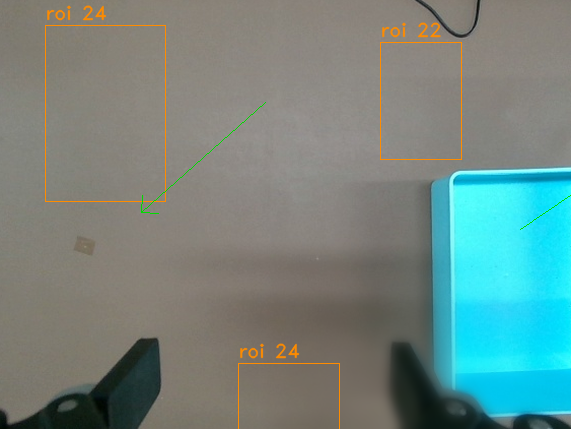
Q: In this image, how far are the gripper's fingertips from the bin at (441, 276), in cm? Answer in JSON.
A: {"result_cm": 43.5}
